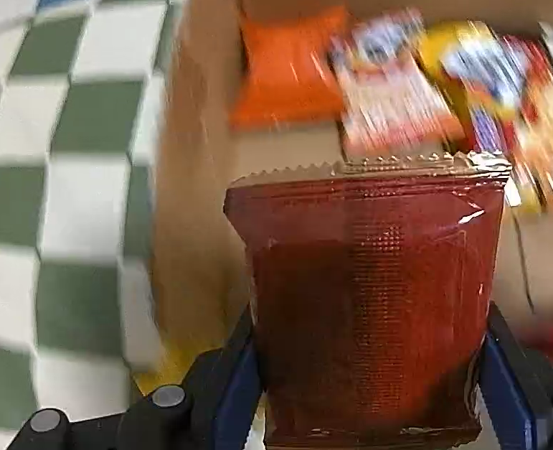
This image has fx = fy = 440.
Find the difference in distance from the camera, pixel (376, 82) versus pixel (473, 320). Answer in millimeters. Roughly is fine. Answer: 214
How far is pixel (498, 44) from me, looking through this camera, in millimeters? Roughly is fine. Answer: 302
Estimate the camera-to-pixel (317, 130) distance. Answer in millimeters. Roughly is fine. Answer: 321
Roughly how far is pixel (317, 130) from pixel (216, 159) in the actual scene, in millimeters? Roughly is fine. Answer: 83
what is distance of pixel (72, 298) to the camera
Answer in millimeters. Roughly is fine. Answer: 314
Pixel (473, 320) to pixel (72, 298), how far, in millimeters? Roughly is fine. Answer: 307
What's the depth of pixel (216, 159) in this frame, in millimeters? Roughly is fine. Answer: 285
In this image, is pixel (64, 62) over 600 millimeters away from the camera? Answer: No.
